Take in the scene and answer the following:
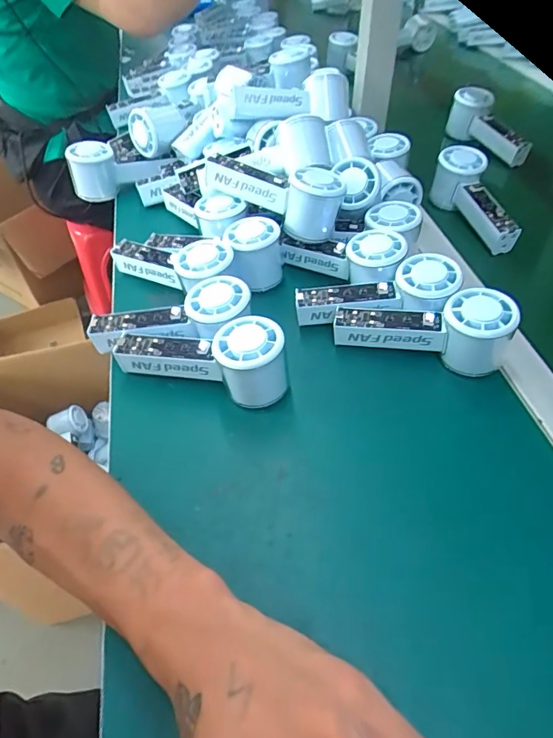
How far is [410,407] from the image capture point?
15.70 inches

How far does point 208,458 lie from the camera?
37.2 cm

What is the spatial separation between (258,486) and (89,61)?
36.77 inches

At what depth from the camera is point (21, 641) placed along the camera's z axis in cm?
101.0

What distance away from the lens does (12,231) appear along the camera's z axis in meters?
1.292

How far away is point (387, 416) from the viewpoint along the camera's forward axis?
39.6 cm

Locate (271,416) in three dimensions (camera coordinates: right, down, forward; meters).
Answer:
(-0.004, 0.041, 0.395)

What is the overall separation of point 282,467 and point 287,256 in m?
0.248

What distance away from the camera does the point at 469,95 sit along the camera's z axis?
669 millimetres

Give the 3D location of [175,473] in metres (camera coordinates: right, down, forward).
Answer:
(-0.080, 0.083, 0.364)

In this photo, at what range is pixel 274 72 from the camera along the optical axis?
26.57 inches

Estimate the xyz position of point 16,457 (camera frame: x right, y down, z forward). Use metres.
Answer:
(-0.177, 0.060, 0.314)

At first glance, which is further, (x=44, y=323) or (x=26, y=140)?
(x=44, y=323)

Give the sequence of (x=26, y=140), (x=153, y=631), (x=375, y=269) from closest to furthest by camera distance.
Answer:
(x=153, y=631) → (x=375, y=269) → (x=26, y=140)

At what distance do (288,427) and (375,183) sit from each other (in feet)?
0.903

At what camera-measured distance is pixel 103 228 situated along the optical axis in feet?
3.725

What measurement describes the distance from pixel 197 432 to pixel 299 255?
22.7 cm

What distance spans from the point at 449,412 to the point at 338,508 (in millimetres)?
129

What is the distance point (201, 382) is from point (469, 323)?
232 millimetres

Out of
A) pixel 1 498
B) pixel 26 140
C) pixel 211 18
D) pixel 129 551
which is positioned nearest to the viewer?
pixel 129 551

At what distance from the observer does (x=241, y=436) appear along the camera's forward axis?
386 millimetres

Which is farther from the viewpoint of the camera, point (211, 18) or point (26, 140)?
point (211, 18)

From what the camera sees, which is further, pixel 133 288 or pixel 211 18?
pixel 211 18
